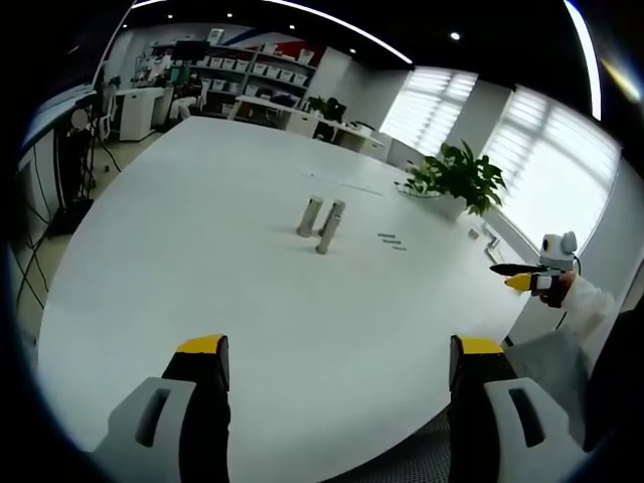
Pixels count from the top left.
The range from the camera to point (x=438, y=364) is 23.3 centimetres.
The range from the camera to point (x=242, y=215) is 31.1 centimetres.
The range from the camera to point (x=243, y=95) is 343.0 centimetres.
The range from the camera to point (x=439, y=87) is 256.4 centimetres.
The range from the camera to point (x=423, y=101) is 289.6 centimetres.
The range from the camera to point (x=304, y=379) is 16.6 centimetres.
